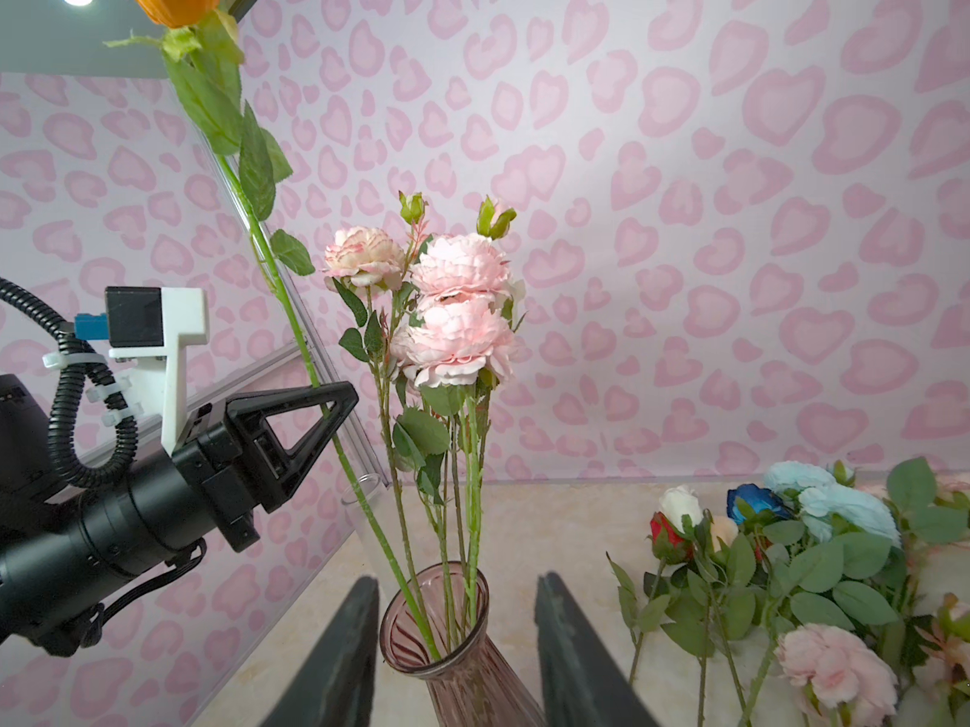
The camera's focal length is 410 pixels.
How far should I advance the hand so its fingertips are level with the pale pink bloom @ <827, 660>?

0.130 metres.

hmm, the pale pink bloom @ <827, 660>... left of my hand or right?

Right.

need the TCP aimed at the vase @ <479, 695>, camera frame up or down?

Down.

Give the horizontal offset in the image from the fingertips to the vase @ <479, 695>.

Right: 0.023 metres.

